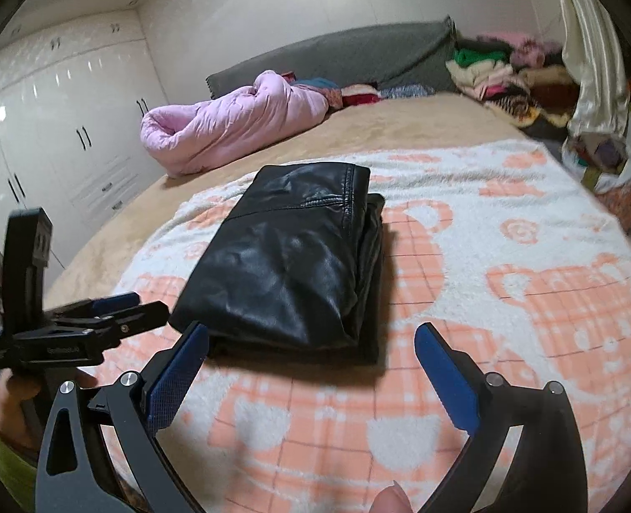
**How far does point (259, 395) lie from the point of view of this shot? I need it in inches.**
About 8.6 inches.

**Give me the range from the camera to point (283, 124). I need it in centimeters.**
Close to 101.8 centimeters.

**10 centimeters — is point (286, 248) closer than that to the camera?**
no

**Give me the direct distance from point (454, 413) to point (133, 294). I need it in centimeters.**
roughly 28.4 centimeters

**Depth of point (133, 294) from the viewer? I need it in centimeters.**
About 21.7 centimeters.

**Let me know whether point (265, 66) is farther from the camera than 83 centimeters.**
yes

